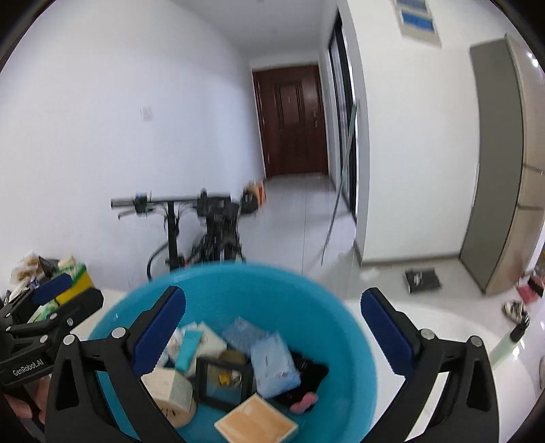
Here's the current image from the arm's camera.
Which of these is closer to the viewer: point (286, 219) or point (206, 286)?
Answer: point (206, 286)
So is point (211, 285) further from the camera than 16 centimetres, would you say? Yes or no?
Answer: yes
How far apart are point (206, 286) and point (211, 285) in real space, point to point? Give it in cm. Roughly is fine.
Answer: 1 centimetre
